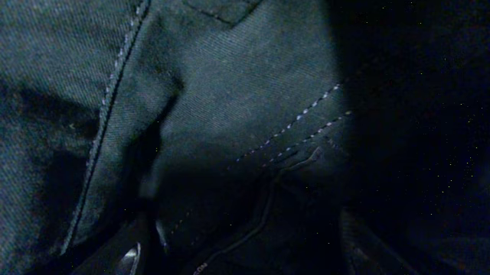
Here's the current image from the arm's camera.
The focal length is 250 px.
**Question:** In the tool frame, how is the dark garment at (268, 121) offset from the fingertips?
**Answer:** 10 mm to the right, 36 mm up, 18 mm forward

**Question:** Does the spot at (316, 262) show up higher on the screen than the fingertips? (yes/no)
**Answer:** no

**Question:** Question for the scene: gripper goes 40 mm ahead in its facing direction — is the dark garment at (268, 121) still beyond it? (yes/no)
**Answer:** no

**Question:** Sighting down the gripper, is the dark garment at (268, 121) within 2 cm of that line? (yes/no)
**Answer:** no

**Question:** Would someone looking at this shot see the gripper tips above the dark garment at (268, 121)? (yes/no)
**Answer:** no

